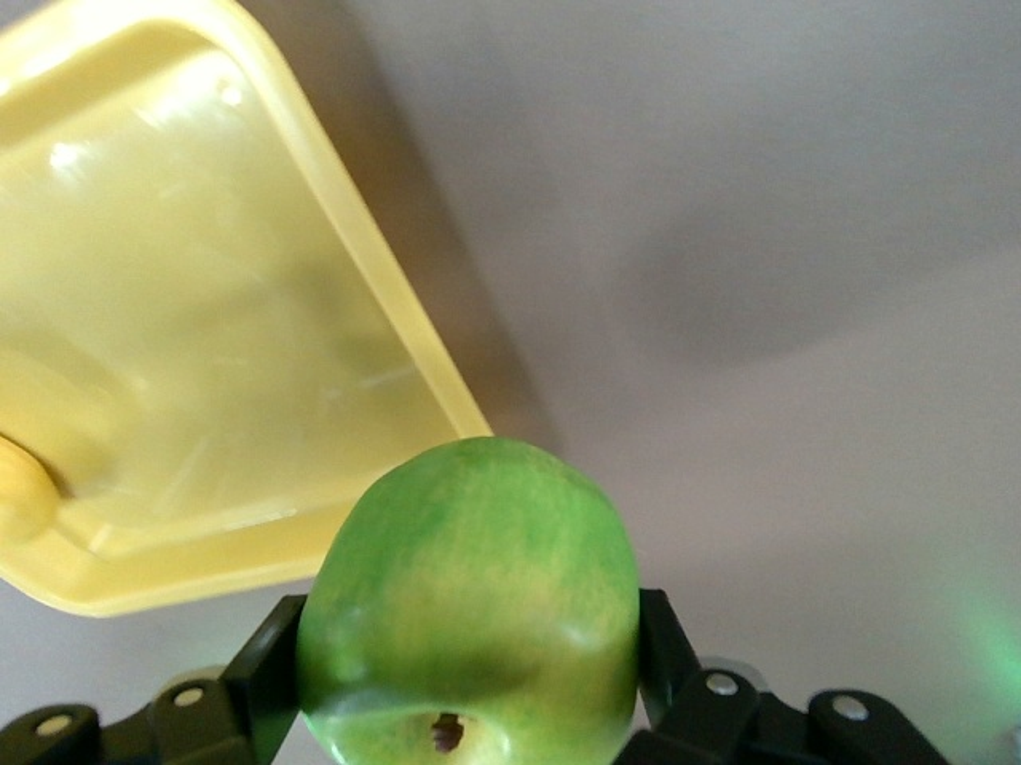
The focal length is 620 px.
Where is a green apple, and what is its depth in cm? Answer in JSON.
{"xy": [473, 604], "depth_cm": 11.4}
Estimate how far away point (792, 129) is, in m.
0.21
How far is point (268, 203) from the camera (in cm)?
24.3
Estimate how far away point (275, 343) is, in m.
0.29
